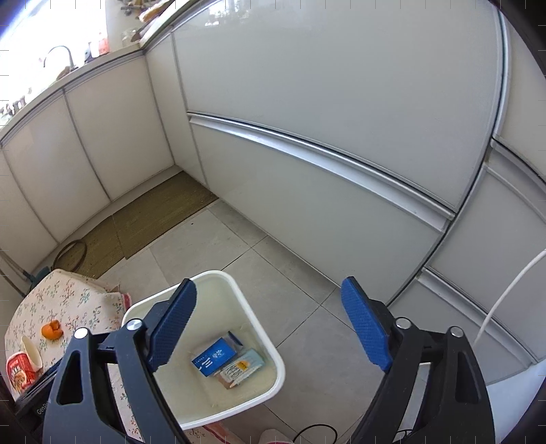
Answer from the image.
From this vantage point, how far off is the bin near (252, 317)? 278 mm
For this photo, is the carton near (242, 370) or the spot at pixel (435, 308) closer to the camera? the spot at pixel (435, 308)
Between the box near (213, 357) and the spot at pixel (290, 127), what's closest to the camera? the spot at pixel (290, 127)
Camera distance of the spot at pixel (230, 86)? 368 mm
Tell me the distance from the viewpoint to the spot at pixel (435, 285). 254 mm
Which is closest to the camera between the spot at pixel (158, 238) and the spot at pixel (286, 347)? the spot at pixel (286, 347)
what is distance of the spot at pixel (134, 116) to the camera 726 mm
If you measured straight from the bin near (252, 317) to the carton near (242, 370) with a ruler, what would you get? 245 mm
